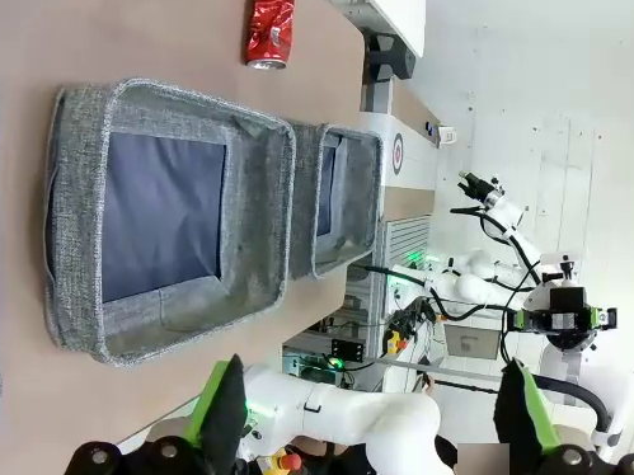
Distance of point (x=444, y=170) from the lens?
348.2 centimeters

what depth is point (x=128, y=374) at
43.7 centimeters

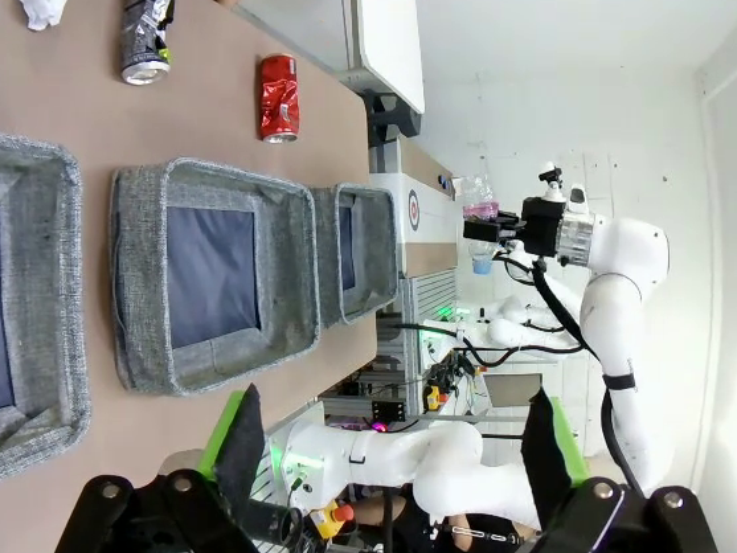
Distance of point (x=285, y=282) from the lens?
66.2 centimeters

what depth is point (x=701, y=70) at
269.5 centimeters

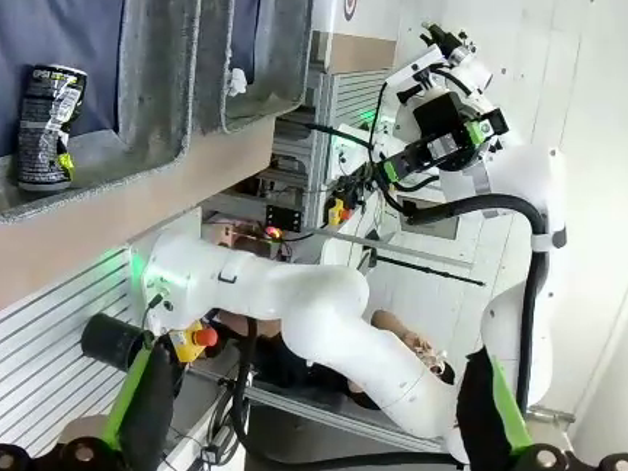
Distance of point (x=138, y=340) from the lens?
85.5 centimeters

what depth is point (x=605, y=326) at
340.0 centimeters

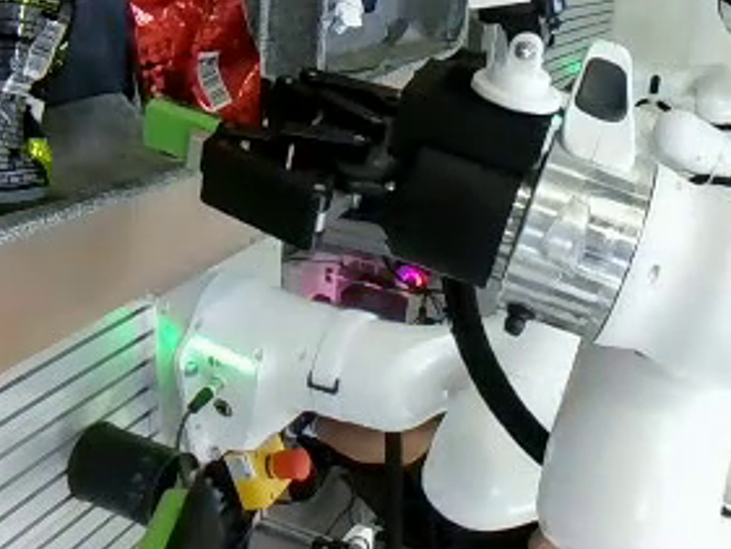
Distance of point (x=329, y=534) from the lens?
124.0 centimeters

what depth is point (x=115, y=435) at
87.7 centimeters

